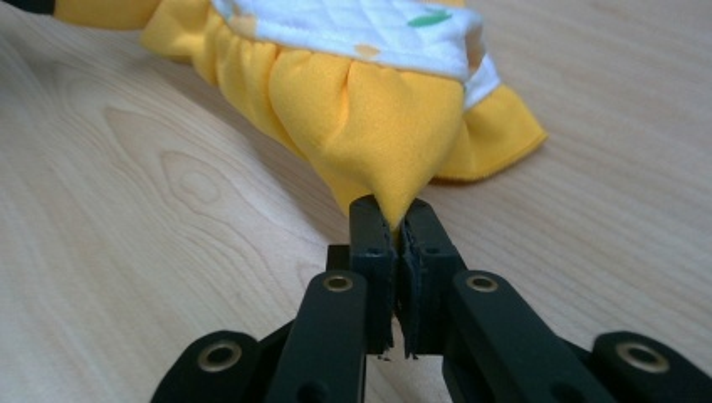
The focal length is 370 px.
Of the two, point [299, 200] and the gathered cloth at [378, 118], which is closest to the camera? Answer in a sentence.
It looks like the gathered cloth at [378, 118] is nearer.

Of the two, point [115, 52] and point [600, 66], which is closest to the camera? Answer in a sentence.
It looks like point [600, 66] is nearer.

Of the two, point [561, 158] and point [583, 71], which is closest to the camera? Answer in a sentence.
It looks like point [561, 158] is nearer.

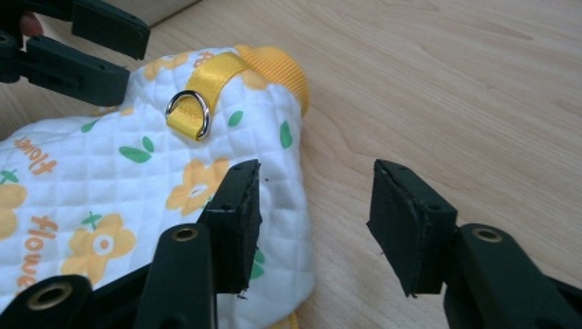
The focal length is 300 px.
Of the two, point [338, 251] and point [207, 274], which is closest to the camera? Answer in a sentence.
It looks like point [207, 274] is nearer.

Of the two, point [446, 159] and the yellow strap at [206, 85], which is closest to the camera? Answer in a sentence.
It looks like the yellow strap at [206, 85] is nearer.

